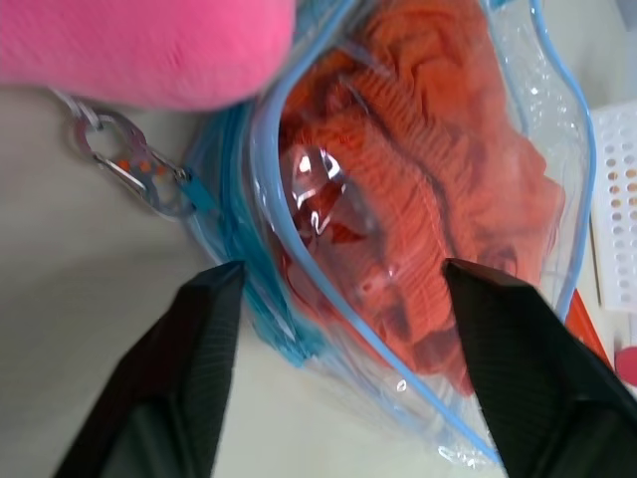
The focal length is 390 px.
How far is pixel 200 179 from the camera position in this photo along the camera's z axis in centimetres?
12.5

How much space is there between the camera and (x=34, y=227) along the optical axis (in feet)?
0.320

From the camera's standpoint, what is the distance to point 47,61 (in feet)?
0.244

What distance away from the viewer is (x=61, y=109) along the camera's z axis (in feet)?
0.339

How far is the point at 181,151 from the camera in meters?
0.123

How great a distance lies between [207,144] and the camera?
0.421 ft

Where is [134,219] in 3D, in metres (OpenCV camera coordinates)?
(-0.052, -0.006, 0.113)

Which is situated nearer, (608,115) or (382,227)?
(382,227)

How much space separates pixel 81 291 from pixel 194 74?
6.5cm

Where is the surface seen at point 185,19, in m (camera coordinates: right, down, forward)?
(-0.024, -0.041, 0.072)

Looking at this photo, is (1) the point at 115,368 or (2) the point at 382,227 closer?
(1) the point at 115,368

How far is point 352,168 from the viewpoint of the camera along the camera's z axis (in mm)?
125

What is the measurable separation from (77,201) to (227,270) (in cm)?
4.8

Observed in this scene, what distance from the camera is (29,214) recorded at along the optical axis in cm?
9.7

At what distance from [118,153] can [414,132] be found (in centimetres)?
9.6

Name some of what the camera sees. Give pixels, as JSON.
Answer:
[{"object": "clear plastic pouch", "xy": [558, 130]}]

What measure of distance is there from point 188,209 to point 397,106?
7.8cm

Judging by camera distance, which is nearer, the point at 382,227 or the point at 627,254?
the point at 382,227
